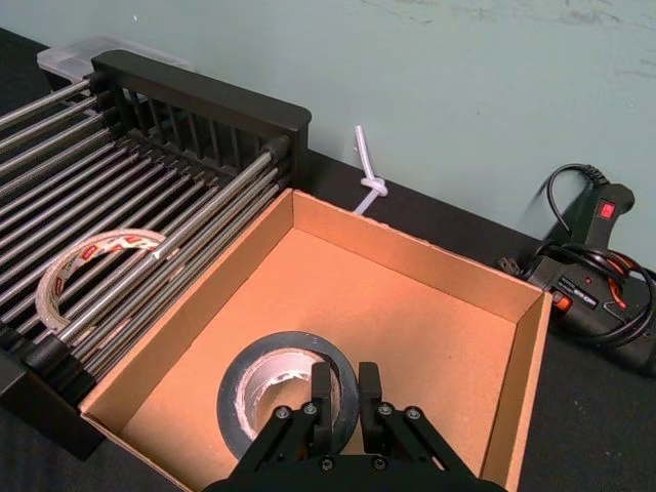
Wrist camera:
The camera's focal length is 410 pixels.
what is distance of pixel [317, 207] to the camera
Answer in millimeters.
about 309 mm
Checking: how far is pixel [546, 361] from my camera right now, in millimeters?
about 266 mm
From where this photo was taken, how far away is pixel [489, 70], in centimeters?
about 28.8 cm
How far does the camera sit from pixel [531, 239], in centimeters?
about 34.3 cm
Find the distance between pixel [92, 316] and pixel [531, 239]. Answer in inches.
about 12.8 in
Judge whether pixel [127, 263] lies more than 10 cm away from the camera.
yes
